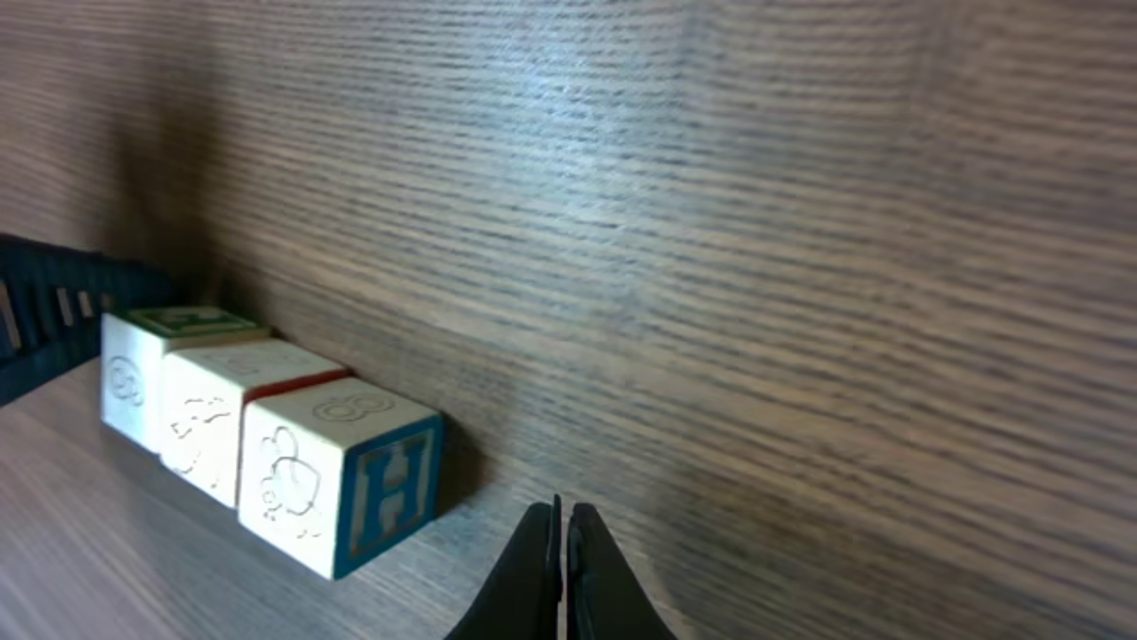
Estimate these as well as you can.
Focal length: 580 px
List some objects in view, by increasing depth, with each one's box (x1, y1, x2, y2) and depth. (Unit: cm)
1. white toy block: [238, 379, 442, 580]; 10.9 cm
2. white toy block: [160, 340, 348, 507]; 12.6 cm

